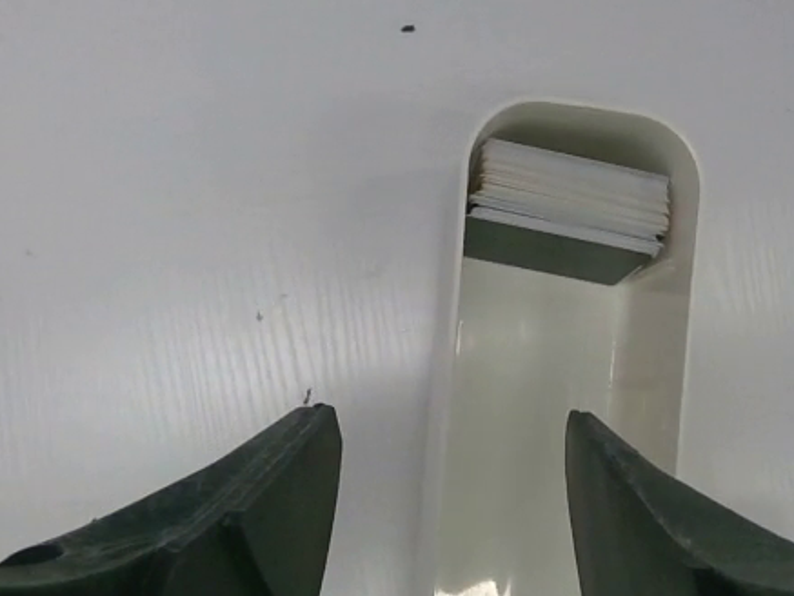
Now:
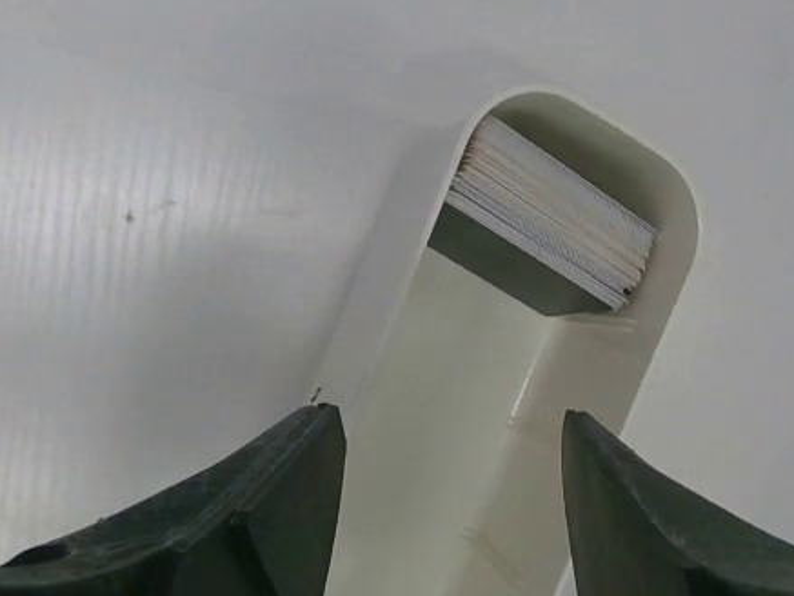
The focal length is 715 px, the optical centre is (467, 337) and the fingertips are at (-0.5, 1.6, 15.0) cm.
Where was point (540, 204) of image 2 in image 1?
[556, 192]
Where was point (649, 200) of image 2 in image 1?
[653, 155]
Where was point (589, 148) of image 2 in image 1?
[590, 133]
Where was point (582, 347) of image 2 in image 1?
[646, 300]
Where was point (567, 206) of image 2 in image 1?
[580, 185]
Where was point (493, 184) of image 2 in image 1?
[509, 190]
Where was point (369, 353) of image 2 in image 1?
[451, 356]
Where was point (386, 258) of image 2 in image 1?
[448, 280]
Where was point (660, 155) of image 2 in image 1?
[638, 114]
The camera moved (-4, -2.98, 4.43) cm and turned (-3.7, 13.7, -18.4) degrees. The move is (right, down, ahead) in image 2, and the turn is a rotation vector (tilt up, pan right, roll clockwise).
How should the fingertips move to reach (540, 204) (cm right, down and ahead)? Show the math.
Same point in image 1: (556, 192)
Lens distortion: small
Without the rotation = (556, 192) rotated by (3.7, -13.7, 18.4) degrees = (436, 154)
Shift in x = 436 - 540 = -104 px
Pixels from centre = 436 - 467 = -31 px
Depth = (focal length * move right - pixels from centre * move ahead) / shift = (715 * (-4) - (-31) * 4.43) / (-104) = (-2860 - (-137.33)) / (-104) = -2722.67 / (-104) = 26.2 cm
Right of the camera = (x - centre x) * depth / focal length = (540 - 467) * 26.2 / 715 = 2.7 cm
Down from the camera = (y - centre y) * depth / focal length = (204 - 337) * 26.2 / 715 = -4.9 cm
From the fingertips = (right, down, depth) - fingertips = (2.7, -4.9, 26.2) - (-0.5, 1.6, 15.0) = (3.2, -6.5, 11.2) cm
Is that point where the fingertips would close? no
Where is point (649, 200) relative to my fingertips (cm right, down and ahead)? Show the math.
Same point in image 1: (653, 155)
Lens distortion: small
Without the rotation = (653, 155) rotated by (3.7, -13.7, 18.4) degrees = (536, 154)
Shift in x = 536 - 649 = -113 px
Pixels from centre = 536 - 467 = 69 px
Depth = (focal length * move right - pixels from centre * move ahead) / shift = (715 * (-4) - 69 * 4.43) / (-113) = (-2860 - 305.67) / (-113) = -3165.67 / (-113) = 28.0 cm
Right of the camera = (x - centre x) * depth / focal length = (649 - 467) * 28.0 / 715 = 7.1 cm
Down from the camera = (y - centre y) * depth / focal length = (200 - 337) * 28.0 / 715 = -5.4 cm
From the fingertips = (right, down, depth) - fingertips = (7.1, -5.4, 28.0) - (-0.5, 1.6, 15.0) = (7.6, -7.0, 13.0) cm
Is that point where the fingertips would close? no
